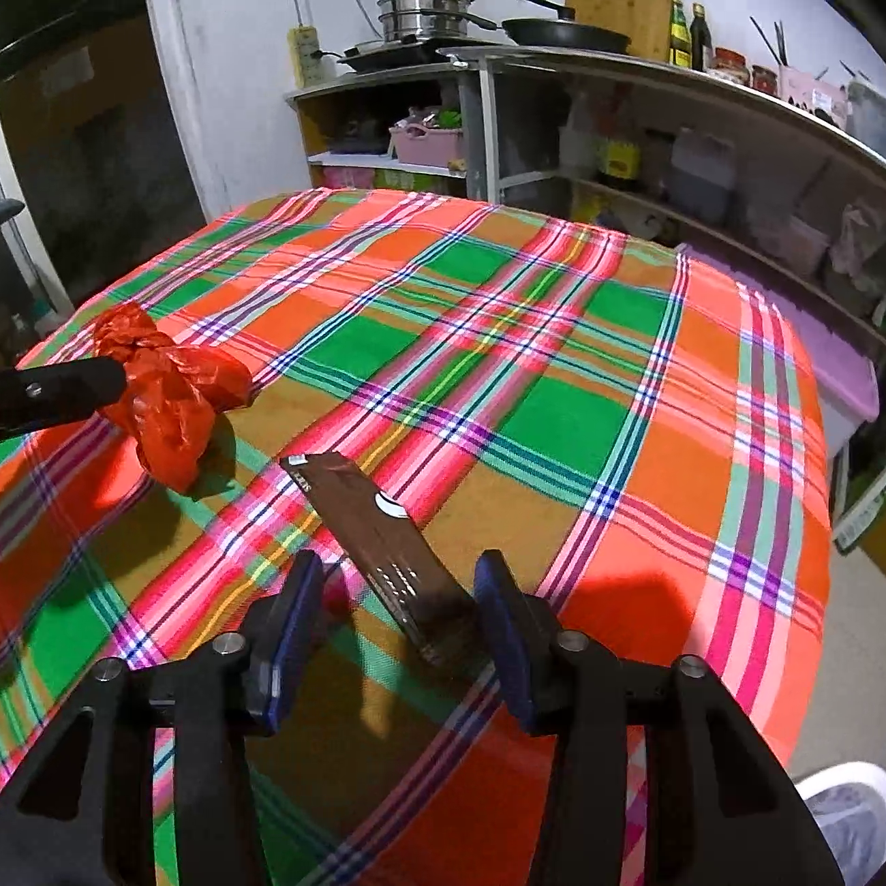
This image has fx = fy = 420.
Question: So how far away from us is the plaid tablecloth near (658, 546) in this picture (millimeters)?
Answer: ~117 mm

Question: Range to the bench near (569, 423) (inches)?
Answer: ~6.2 in

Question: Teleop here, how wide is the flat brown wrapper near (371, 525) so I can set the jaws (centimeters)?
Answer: ~2.3 cm

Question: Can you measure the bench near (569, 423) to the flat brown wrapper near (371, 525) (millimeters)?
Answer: ~88 mm

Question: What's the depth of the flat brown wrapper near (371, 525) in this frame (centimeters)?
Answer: ~13.0 cm

